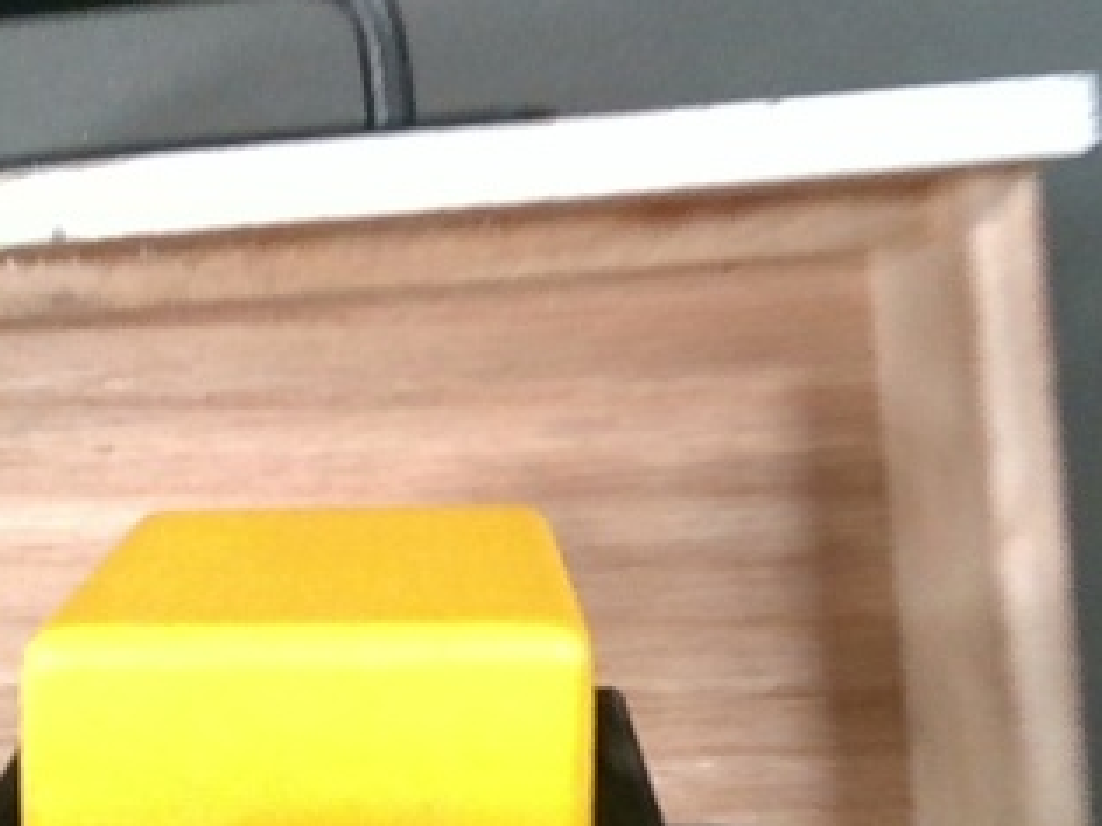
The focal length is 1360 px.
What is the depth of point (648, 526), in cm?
23.1
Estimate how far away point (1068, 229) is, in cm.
33.7
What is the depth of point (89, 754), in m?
0.113
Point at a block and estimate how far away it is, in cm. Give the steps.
Pixel: (306, 722)
Endpoints: (26, 820), (589, 820)
Apparent size = 589 - 26 = 563 px
Physical size ≈ 4.7 cm
Distance = focal length × physical size / apparent size = 1360 × 4.7 / 563 = 11.4 cm
